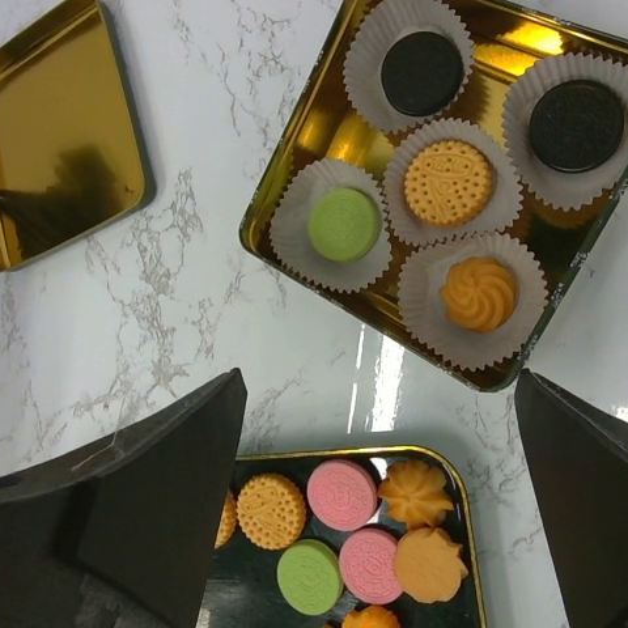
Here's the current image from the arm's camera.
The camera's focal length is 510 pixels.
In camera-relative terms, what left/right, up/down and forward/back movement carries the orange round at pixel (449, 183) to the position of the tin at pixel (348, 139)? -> left: 5.8 cm; up: 3.4 cm; forward: 2.7 cm
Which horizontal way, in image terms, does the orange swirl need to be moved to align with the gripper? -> left
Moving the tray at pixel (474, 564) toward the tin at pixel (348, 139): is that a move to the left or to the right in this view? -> left
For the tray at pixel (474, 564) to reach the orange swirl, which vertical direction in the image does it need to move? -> up
